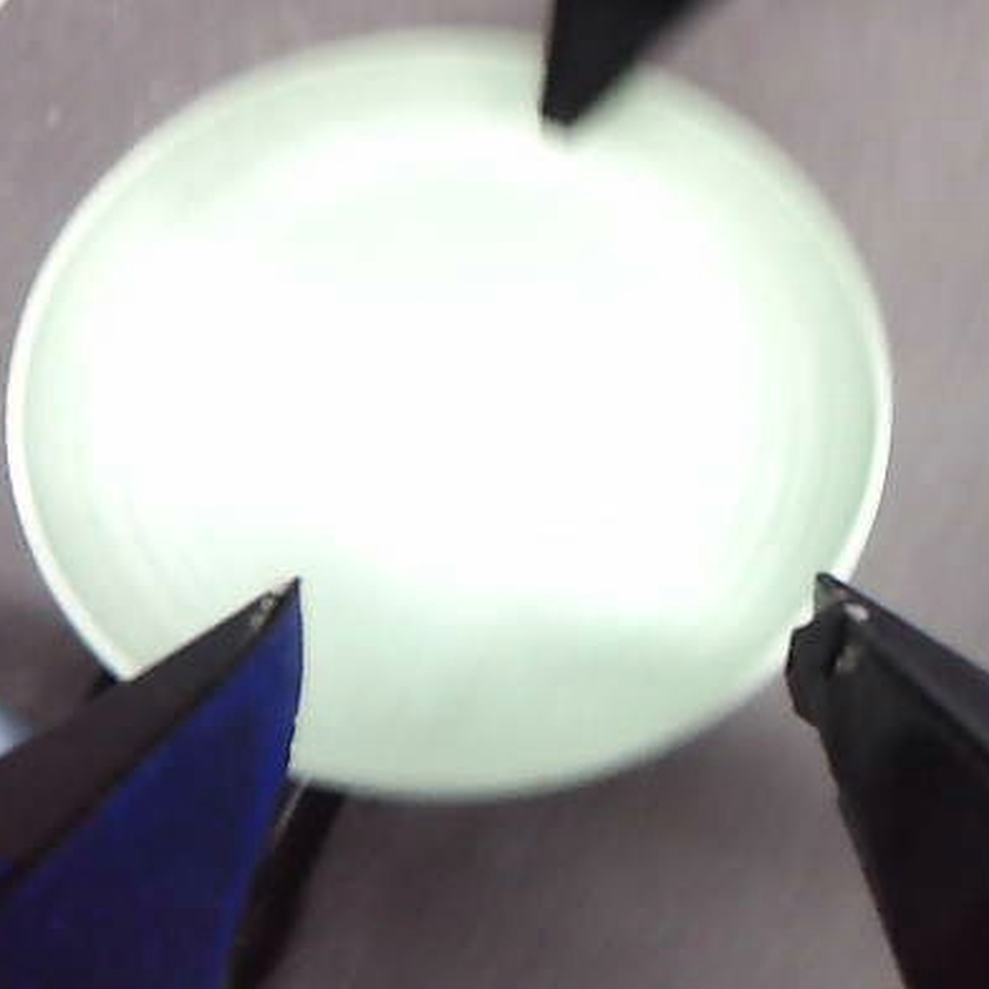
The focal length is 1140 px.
Along where the gripper points, the separation between its tips and the green plate at <427, 356> is 18.6 cm.
In the photo, the green plate at <427, 356> is found to the left of the gripper.
